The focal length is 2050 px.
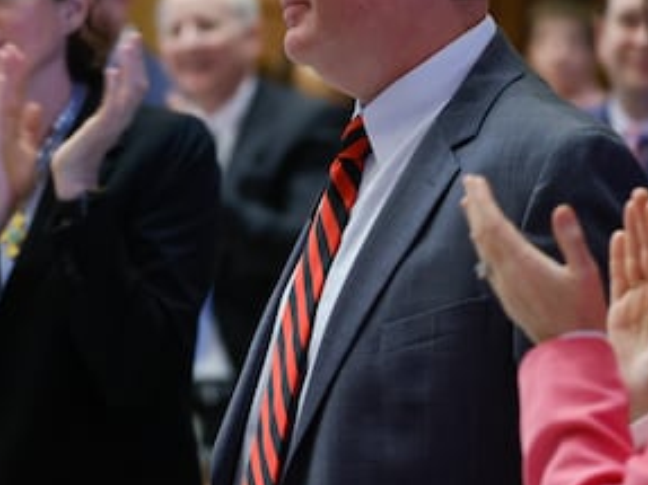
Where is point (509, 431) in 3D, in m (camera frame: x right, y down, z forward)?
(0.18, 0.19, 2.01)

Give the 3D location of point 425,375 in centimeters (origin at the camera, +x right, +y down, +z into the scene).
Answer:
(10, 13, 200)

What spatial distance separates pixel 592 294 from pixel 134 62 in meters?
1.03

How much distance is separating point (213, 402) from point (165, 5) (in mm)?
1560

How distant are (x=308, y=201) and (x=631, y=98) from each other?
2.70 ft

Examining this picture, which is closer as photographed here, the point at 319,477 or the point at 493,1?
the point at 319,477

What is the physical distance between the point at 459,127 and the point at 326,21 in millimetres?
188

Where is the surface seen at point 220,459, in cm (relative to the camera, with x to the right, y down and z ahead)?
(-11, 23, 220)

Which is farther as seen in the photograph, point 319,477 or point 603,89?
point 603,89

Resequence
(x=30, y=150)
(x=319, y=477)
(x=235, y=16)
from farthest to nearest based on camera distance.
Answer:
(x=235, y=16) > (x=30, y=150) > (x=319, y=477)

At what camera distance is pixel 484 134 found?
6.88 ft

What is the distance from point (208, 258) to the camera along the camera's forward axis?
274cm

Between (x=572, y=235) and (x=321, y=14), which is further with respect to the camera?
(x=321, y=14)

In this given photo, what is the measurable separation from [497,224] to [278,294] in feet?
2.01

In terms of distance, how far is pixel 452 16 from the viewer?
7.23ft

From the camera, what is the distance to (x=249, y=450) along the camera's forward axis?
217 cm

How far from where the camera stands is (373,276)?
81.0 inches

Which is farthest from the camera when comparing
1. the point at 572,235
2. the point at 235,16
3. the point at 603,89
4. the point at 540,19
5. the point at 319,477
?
the point at 603,89

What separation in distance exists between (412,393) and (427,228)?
0.57 ft

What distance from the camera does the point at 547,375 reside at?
1.70 meters

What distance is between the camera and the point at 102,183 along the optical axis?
8.78 feet

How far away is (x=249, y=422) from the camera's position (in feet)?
7.24

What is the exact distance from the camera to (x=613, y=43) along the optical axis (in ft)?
14.8
